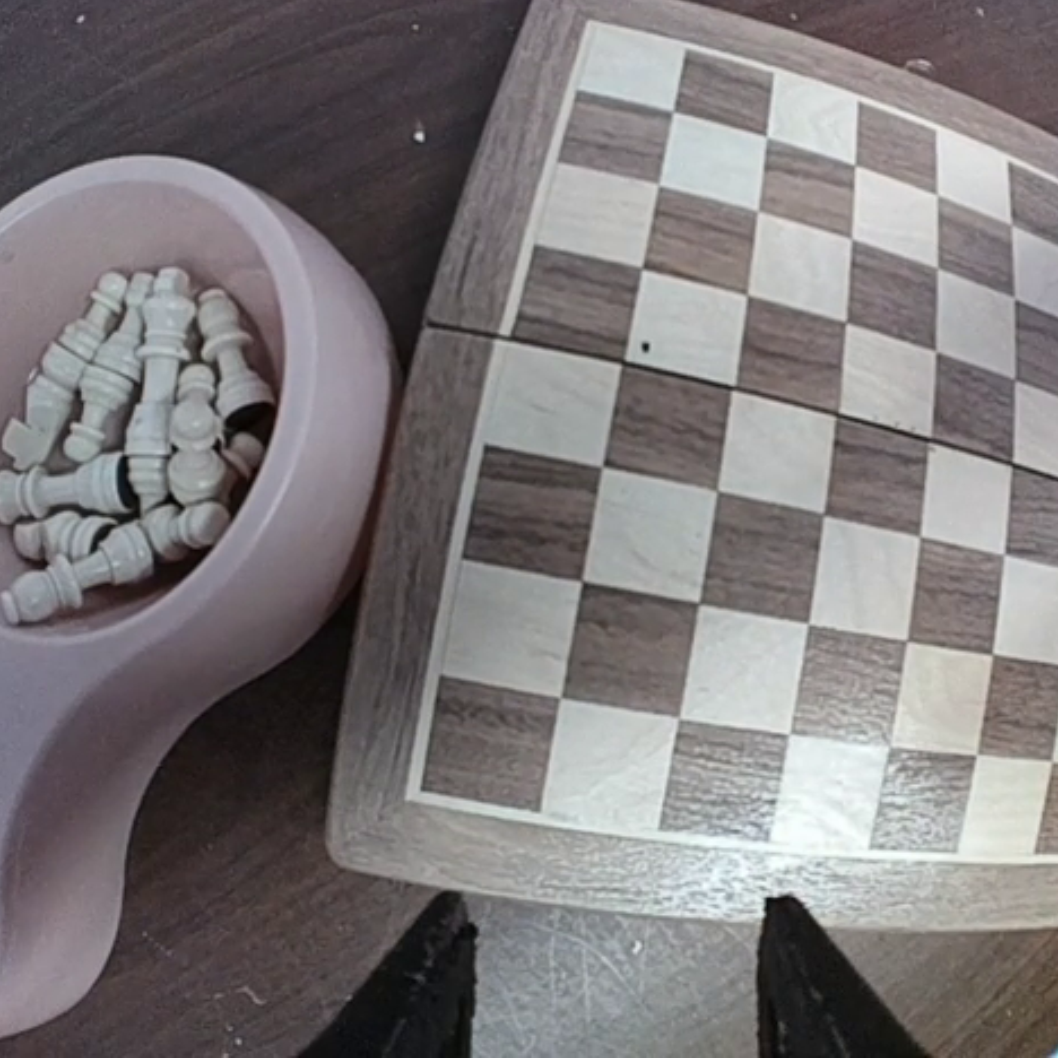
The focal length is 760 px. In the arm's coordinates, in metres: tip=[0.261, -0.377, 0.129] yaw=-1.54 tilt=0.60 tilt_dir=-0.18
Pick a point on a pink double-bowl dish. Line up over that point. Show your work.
Pink double-bowl dish: at (59, 717)
Spot straight below the gripper: (567, 806)
Error right in the picture ≈ -0.124 m
Error up in the picture ≈ 0.018 m
Picture right, in the arm's axes = (cos(yaw), sin(yaw)) = (cos(-1.54), sin(-1.54)) = (0.031, -1.000)
Picture up, in the arm's axes = (-sin(yaw), cos(yaw)) = (1.000, 0.031)
Move = error right * picture right + error up * picture up = -0.124 * (0.031, -1.000) + 0.018 * (1.000, 0.031) = (0.014, 0.125) m
Target = tip + move = (0.261, -0.377) + (0.014, 0.125) = (0.275, -0.252) m
Distance to move = sqrt(0.014^2 + 0.125^2) = 0.126 m
Lined up before the move (within 0.02 m)? 0.126 >= 0.02, so no
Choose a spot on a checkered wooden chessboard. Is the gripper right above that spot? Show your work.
Checkered wooden chessboard: at (833, 548)
Spot straight below the gripper: (567, 806)
Error right in the picture ≈ 0.071 m
Error up in the picture ≈ 0.067 m
Picture right, in the arm's axes = (cos(yaw), sin(yaw)) = (cos(-1.54), sin(-1.54)) = (0.031, -1.000)
Picture up, in the arm's axes = (-sin(yaw), cos(yaw)) = (1.000, 0.031)
Move = error right * picture right + error up * picture up = 0.071 * (0.031, -1.000) + 0.067 * (1.000, 0.031) = (0.069, -0.069) m
Target = tip + move = (0.261, -0.377) + (0.069, -0.069) = (0.330, -0.446) m
Distance to move = sqrt(0.069^2 + (-0.069)^2) = 0.098 m
Lined up (within 0.02 m)? 0.098 >= 0.02, so no
